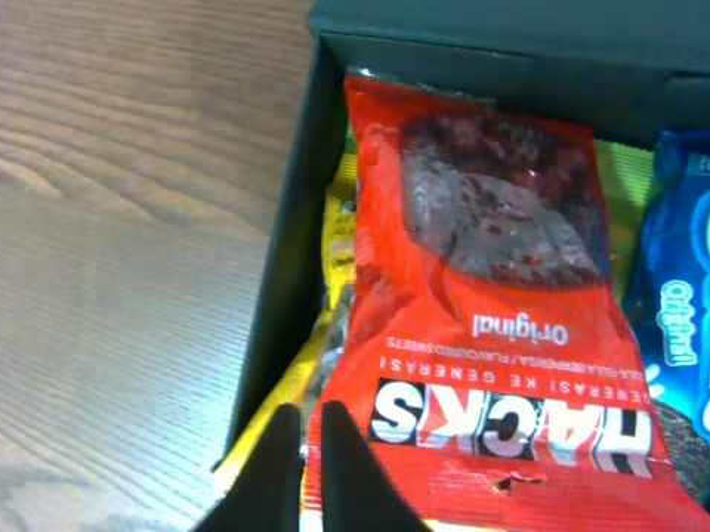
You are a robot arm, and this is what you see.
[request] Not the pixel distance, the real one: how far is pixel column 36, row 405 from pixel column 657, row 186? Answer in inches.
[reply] Pixel column 657, row 186 lies at a distance from pixel column 36, row 405 of about 14.9 in.
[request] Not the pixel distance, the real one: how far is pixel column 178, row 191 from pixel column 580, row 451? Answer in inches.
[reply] Pixel column 580, row 451 lies at a distance from pixel column 178, row 191 of about 9.3 in.
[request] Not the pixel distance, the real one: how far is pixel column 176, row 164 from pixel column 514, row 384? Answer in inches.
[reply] Pixel column 514, row 384 lies at a distance from pixel column 176, row 164 of about 8.7 in.
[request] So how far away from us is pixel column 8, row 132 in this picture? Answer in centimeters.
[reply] Seen from the camera, pixel column 8, row 132 lies at a depth of 30.5 cm.
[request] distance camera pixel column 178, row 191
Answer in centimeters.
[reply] The distance between the lens and pixel column 178, row 191 is 27.9 cm.
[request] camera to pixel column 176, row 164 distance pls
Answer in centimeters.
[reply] Along the camera's viewing axis, pixel column 176, row 164 is 27.8 cm out.
